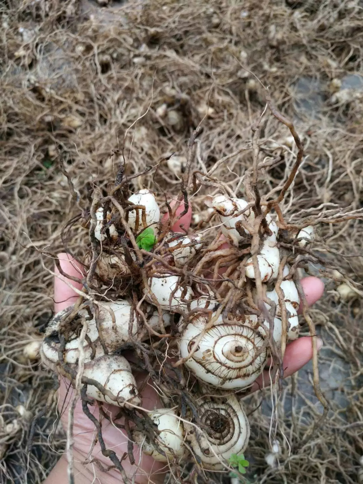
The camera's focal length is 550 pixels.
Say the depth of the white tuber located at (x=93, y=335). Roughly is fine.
28 centimeters

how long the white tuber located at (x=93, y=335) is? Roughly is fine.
7 centimeters

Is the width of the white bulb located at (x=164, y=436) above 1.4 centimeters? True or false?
true

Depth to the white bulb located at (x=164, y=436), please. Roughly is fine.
26 centimeters

